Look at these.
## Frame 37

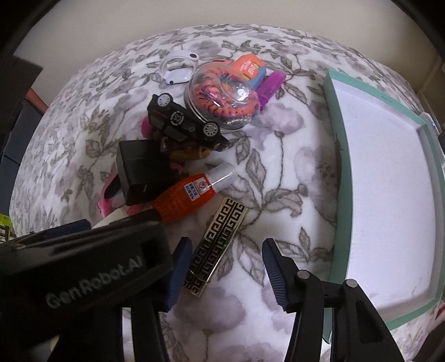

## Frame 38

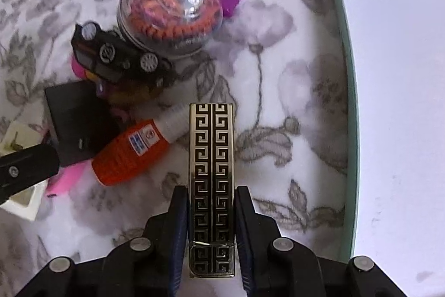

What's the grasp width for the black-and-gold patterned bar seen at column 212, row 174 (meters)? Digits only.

0.019

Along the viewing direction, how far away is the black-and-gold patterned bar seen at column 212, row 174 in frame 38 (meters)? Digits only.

0.113

